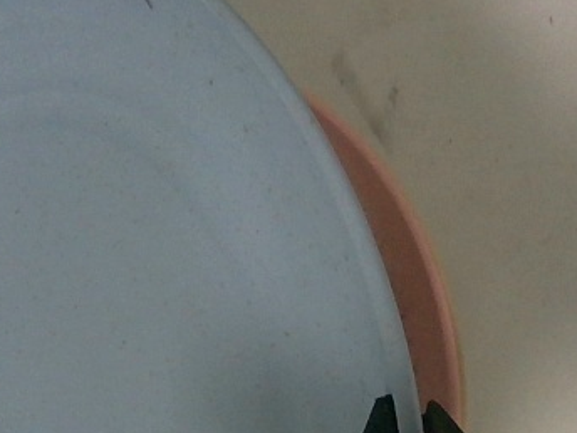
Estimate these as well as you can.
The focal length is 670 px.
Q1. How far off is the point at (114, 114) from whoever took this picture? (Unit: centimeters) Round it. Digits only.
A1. 14

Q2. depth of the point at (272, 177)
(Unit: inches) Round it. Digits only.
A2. 5

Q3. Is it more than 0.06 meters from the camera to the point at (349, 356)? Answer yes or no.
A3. yes

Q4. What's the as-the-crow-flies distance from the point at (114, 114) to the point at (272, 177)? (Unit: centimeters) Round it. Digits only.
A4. 5

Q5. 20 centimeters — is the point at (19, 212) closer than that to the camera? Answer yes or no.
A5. yes

